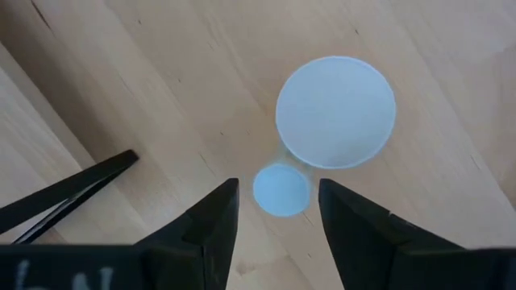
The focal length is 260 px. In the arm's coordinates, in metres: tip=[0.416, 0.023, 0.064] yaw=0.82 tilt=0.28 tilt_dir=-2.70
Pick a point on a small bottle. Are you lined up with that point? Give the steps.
Small bottle: at (280, 191)
Where the gripper would land: (285, 180)
Gap right in the picture ≈ -0.002 m
Gap up in the picture ≈ -0.006 m
Picture right, in the arm's axes = (cos(yaw), sin(yaw)) = (cos(0.82), sin(0.82)) = (0.682, 0.731)
Picture up, in the arm's axes = (-sin(yaw), cos(yaw)) = (-0.731, 0.682)
Move = gap right * picture right + gap up * picture up = -0.002 * (0.682, 0.731) + (-0.006) * (-0.731, 0.682) = (0.003, -0.006) m
New position = tip + move = (0.416, 0.023) + (0.003, -0.006) = (0.419, 0.017) m
Distance to move = sqrt(0.003^2 + (-0.006)^2) = 0.007 m
Lined up (within 0.02 m)? 0.007 < 0.02, so yes
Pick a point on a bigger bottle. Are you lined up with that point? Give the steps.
Bigger bottle: at (336, 112)
Where the gripper would land: (285, 180)
Gap right in the picture ≈ 0.020 m
Gap up in the picture ≈ 0.031 m
Picture right, in the arm's axes = (cos(yaw), sin(yaw)) = (cos(0.82), sin(0.82)) = (0.682, 0.731)
Picture up, in the arm's axes = (-sin(yaw), cos(yaw)) = (-0.731, 0.682)
Move = gap right * picture right + gap up * picture up = 0.020 * (0.682, 0.731) + 0.031 * (-0.731, 0.682) = (-0.009, 0.036) m
New position = tip + move = (0.416, 0.023) + (-0.009, 0.036) = (0.407, 0.059) m
Distance to move = sqrt((-0.009)^2 + 0.036^2) = 0.037 m
Lined up (within 0.02 m)? 0.037 >= 0.02, so no
